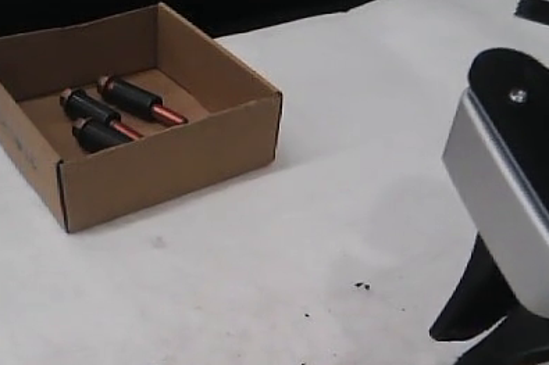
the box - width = 16 cm.
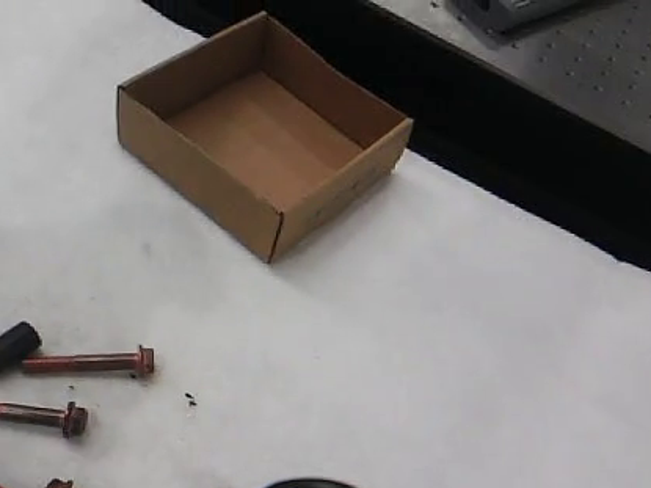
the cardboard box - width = 16 cm.
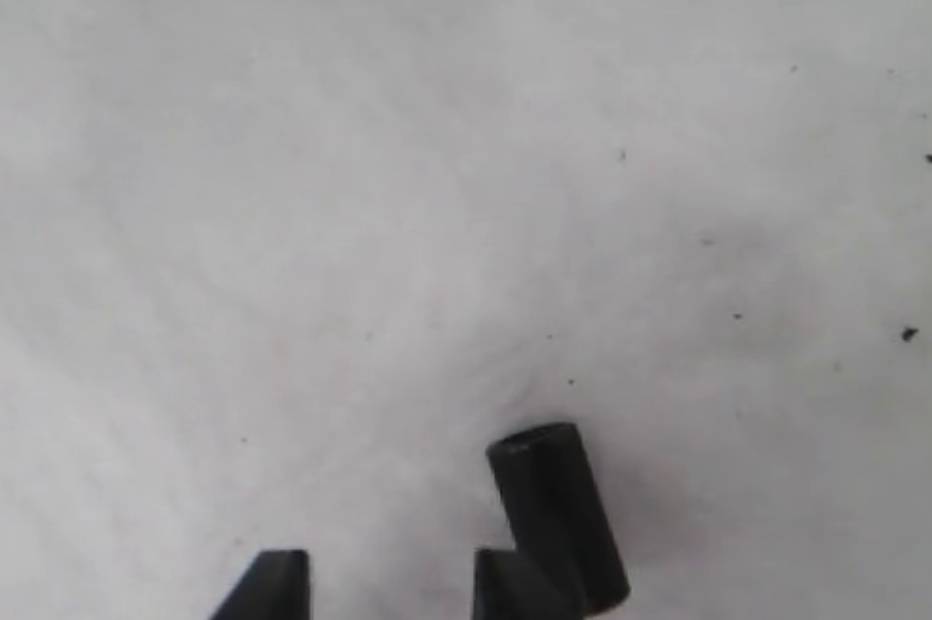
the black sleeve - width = 2 cm.
